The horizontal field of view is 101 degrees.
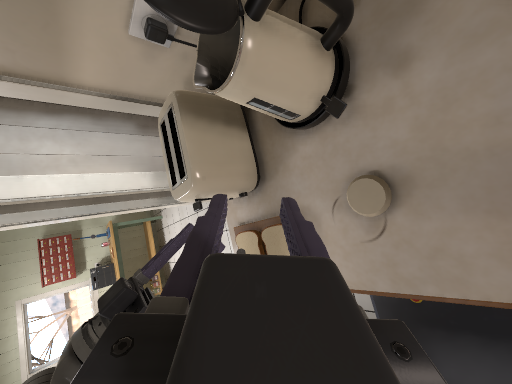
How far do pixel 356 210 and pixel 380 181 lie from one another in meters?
0.06

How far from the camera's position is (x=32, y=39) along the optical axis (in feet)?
1.34

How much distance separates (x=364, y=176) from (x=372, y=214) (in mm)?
64

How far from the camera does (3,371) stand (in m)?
2.87

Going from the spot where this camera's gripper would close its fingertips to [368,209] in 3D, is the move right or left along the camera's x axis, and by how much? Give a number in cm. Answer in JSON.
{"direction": "right", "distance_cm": 18.7}

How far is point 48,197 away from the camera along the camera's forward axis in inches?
49.16

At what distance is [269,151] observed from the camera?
1.723 ft

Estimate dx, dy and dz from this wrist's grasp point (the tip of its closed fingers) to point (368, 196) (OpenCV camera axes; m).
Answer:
(0.186, -0.003, 0.175)

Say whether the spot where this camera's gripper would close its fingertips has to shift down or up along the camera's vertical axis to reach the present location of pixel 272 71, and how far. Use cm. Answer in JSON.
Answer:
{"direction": "up", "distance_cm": 17.7}

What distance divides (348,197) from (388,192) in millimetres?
62

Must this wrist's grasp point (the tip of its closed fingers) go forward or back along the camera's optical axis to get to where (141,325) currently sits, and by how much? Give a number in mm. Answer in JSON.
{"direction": "back", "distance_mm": 115}

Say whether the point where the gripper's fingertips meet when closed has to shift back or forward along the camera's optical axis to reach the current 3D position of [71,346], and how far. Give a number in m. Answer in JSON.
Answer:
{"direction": "forward", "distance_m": 0.064}

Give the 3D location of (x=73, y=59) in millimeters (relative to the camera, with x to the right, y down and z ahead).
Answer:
(-407, -295, 467)

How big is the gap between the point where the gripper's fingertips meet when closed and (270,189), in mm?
369

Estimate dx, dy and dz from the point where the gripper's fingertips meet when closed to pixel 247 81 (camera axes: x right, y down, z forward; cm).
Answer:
(-1.0, -16.1, 11.7)

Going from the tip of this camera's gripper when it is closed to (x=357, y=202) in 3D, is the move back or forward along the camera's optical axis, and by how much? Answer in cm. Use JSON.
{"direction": "forward", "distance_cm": 18.9}

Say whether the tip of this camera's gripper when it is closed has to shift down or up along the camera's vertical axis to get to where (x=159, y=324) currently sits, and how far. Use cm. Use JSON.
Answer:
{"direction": "down", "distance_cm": 2.4}

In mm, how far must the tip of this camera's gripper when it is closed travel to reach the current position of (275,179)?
356

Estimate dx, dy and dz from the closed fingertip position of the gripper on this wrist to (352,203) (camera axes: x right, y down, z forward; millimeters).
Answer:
(169, 9, 196)

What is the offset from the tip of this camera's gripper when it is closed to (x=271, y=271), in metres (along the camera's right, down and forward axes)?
(0.005, 0.006, -0.124)
